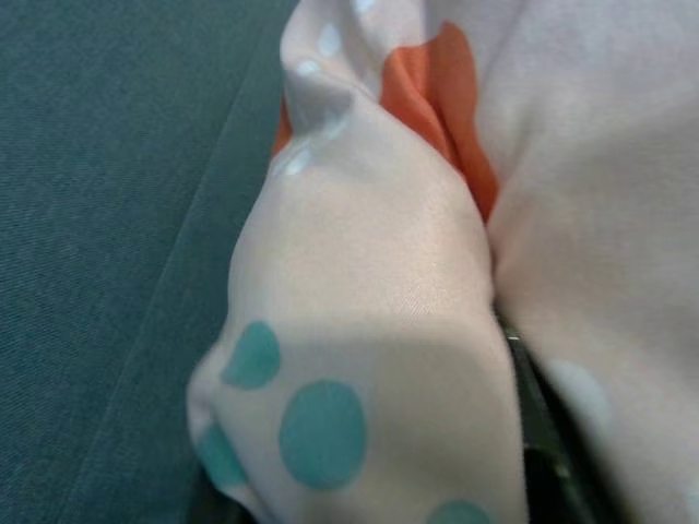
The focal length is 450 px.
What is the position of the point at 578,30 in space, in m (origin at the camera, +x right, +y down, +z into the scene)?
(0.041, -0.042, 0.082)

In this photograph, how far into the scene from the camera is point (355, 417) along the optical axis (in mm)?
61

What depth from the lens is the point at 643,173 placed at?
64 mm

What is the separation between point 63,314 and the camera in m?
0.18

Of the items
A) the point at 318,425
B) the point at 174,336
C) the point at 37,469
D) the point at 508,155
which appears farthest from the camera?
the point at 174,336

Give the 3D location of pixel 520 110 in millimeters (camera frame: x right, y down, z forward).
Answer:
(32, -28, 85)

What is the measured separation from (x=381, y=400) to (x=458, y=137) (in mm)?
64

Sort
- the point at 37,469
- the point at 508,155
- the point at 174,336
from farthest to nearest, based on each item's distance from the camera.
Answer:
1. the point at 174,336
2. the point at 37,469
3. the point at 508,155

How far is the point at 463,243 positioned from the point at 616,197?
24 millimetres

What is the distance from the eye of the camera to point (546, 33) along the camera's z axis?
86 mm

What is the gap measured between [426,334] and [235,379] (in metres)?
0.03

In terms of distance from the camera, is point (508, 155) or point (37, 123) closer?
point (508, 155)

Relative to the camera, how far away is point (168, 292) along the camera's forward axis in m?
0.23

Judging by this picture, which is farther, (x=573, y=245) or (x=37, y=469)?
(x=37, y=469)

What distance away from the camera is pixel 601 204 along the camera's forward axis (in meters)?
0.07

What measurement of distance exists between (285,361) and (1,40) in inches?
8.16

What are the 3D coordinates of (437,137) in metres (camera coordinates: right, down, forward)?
(0.019, -0.028, 0.103)

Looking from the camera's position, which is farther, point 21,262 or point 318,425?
point 21,262

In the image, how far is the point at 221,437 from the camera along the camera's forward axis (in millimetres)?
64

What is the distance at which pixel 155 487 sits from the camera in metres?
0.20

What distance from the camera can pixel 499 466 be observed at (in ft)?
0.19

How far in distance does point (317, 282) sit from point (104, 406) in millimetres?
167
